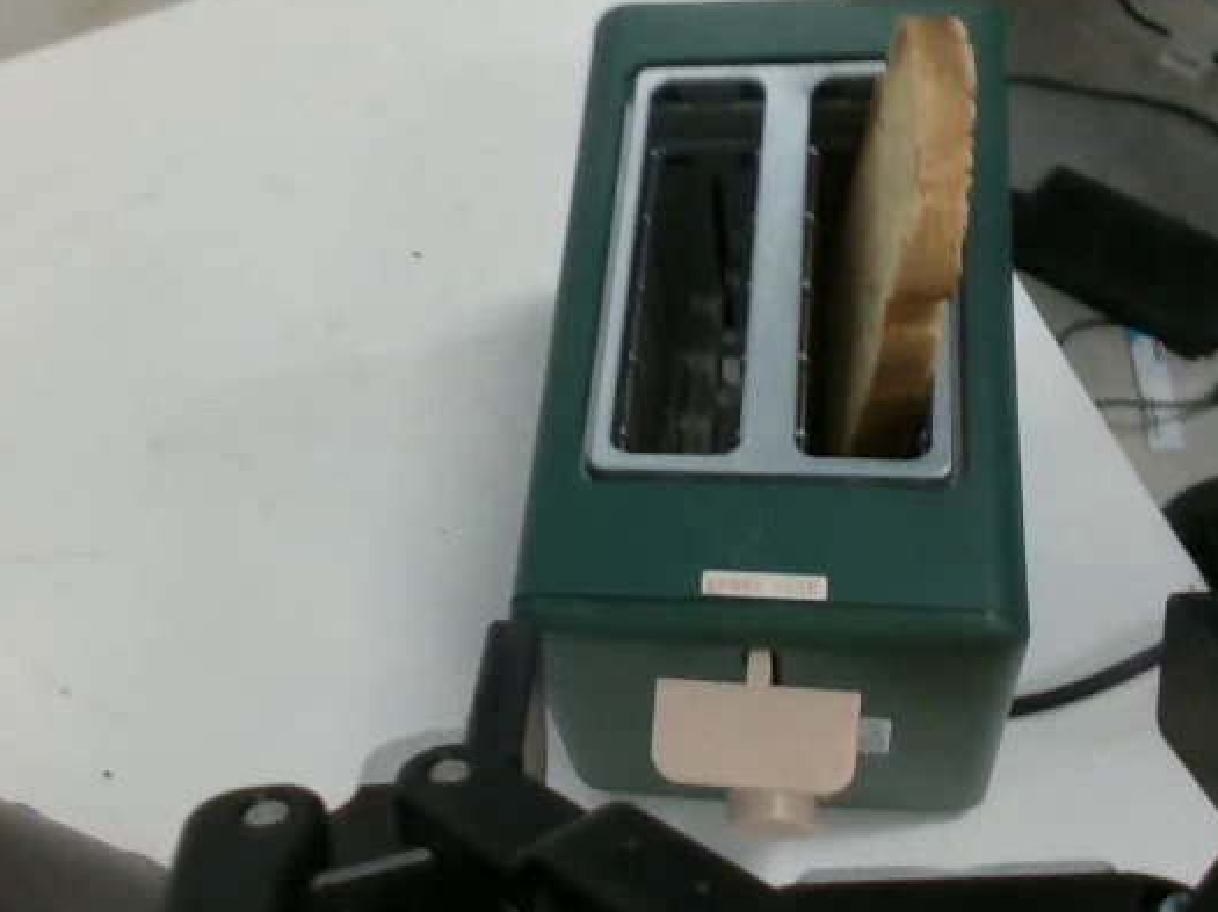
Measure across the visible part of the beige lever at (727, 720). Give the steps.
Actual size ≈ 5.0 cm
Opposite edges: (652, 713), (860, 733)
Size in the image = sqrt((860 - 652)^2 + (733 - 713)^2) = 209 px
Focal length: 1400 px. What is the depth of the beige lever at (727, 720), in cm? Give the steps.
Distance from the camera = focal length * actual size / size in the image = 1400 * 5.0 / 209 = 33.5 cm
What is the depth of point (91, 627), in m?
0.54
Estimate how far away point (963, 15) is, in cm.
42.5
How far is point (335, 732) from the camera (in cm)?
50.7
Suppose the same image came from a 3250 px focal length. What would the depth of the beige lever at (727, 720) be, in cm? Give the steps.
Distance from the camera = focal length * actual size / size in the image = 3250 * 5.0 / 209 = 77.8 cm
